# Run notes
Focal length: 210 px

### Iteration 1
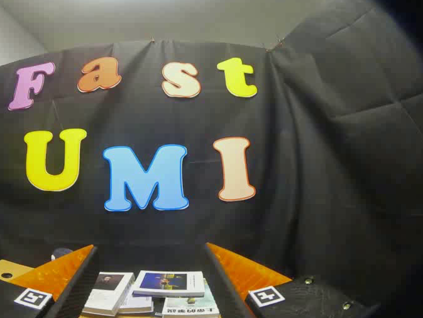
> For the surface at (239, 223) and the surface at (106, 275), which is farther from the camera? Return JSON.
{"answer": "surface at (239, 223)"}
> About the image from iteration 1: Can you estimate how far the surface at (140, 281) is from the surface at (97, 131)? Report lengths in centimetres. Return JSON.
{"answer_cm": 73.1}

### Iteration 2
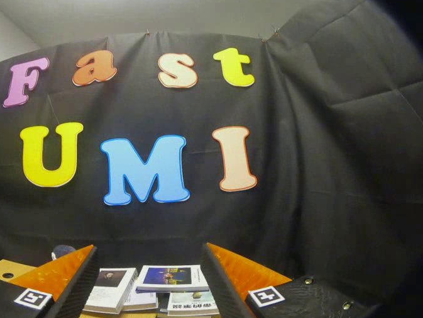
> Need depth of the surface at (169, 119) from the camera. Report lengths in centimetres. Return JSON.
{"answer_cm": 85.3}
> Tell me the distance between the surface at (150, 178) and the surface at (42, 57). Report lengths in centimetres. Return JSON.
{"answer_cm": 105.0}
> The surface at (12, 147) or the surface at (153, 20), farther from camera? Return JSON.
{"answer": "surface at (153, 20)"}
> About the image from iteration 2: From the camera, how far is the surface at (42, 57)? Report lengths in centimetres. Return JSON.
{"answer_cm": 75.7}
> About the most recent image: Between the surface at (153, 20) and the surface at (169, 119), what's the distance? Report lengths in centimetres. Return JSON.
{"answer_cm": 214.2}

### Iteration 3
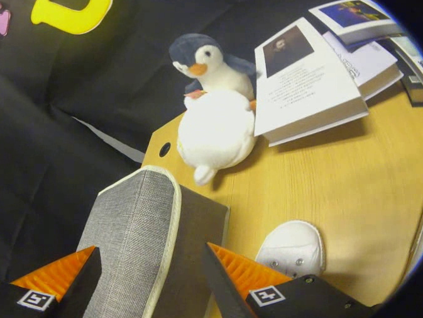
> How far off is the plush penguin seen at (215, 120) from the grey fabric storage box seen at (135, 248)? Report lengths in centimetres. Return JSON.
{"answer_cm": 26.8}
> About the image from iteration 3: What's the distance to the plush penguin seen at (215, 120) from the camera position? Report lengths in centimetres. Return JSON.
{"answer_cm": 36.4}
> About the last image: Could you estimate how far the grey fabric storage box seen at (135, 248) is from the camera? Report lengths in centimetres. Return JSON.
{"answer_cm": 18.8}
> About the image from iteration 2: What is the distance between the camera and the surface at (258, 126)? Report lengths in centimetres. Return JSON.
{"answer_cm": 94.7}
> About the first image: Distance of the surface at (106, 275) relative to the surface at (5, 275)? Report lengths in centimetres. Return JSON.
{"answer_cm": 51.8}
